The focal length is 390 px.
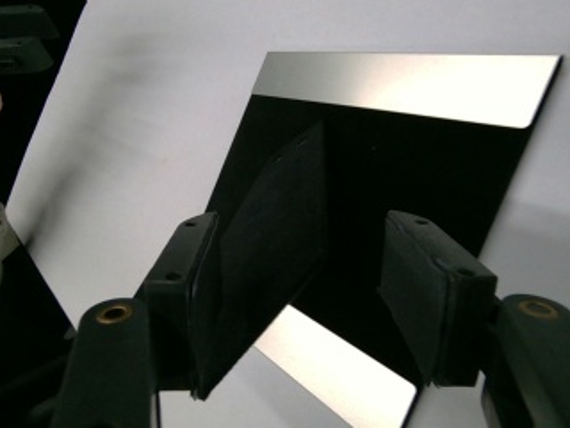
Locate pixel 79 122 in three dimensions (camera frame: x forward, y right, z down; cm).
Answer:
(42.4, -23.1, -10.3)

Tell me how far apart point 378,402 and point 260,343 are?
0.066 metres

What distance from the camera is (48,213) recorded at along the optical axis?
16.56 inches

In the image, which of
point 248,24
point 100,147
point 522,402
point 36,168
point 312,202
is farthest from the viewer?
point 36,168

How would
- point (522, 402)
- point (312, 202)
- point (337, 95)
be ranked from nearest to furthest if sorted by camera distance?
1. point (522, 402)
2. point (312, 202)
3. point (337, 95)

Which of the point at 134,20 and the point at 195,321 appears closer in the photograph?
the point at 195,321

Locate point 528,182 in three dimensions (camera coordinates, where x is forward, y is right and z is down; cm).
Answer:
(14.2, 8.7, -1.1)

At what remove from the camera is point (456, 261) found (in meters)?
0.077

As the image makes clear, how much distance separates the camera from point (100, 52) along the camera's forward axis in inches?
16.92

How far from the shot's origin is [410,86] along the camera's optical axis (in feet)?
0.586

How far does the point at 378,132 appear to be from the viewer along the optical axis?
182 mm

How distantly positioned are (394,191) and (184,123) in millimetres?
183

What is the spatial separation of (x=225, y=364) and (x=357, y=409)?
0.315 ft

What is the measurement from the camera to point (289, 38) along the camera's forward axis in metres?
0.239

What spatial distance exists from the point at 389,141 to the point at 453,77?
0.121ft

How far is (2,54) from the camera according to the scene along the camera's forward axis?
28.5 cm

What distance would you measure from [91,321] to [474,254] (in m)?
0.131

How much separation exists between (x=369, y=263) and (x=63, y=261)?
1.064ft

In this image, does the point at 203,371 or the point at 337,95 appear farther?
the point at 337,95

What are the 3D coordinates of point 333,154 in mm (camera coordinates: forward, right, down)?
(195, 24, -30)

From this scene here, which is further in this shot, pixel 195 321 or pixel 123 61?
pixel 123 61

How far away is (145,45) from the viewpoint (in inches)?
14.35

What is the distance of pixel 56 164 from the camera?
0.438 m
